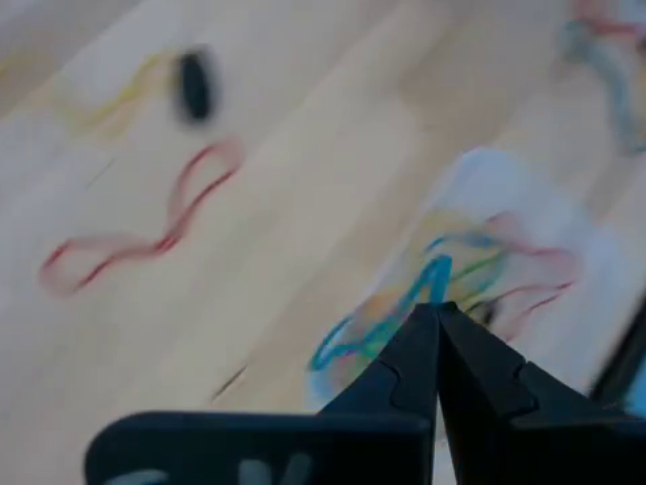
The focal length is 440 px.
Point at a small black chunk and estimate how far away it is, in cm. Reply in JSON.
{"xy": [195, 82], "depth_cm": 32.8}
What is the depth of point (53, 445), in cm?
27.2
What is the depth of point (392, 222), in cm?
34.3
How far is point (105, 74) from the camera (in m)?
0.316
